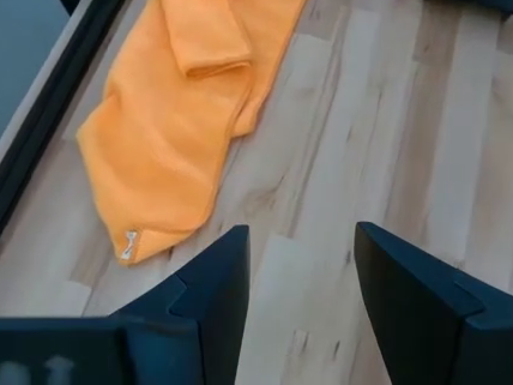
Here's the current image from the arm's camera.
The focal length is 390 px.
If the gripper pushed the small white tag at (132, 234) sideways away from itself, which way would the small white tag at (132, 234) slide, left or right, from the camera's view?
left
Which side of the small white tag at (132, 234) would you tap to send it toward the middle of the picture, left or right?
left
